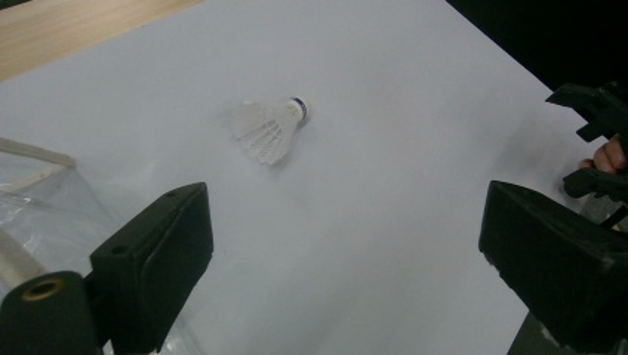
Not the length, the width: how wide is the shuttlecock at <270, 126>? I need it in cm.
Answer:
That'd be about 7.9cm.
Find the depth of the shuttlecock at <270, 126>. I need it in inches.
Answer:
The shuttlecock at <270, 126> sits about 13.2in away.
